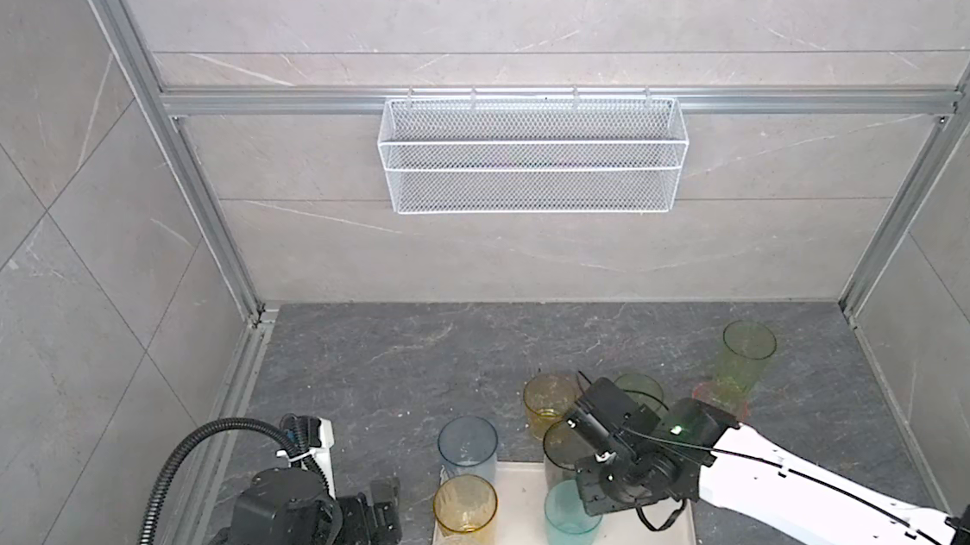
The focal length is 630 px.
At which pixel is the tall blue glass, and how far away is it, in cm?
(469, 437), 87.4 cm
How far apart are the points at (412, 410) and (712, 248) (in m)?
0.624
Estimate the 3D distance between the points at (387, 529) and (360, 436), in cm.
44.0
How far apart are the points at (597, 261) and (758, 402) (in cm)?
38.7
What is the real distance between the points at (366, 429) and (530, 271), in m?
0.426
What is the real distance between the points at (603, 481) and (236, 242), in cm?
84.8
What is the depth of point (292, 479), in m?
0.506
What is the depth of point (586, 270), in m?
1.212
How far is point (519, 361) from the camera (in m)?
1.149
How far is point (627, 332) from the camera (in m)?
1.198
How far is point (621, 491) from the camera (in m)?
0.669
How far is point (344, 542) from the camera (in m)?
0.609
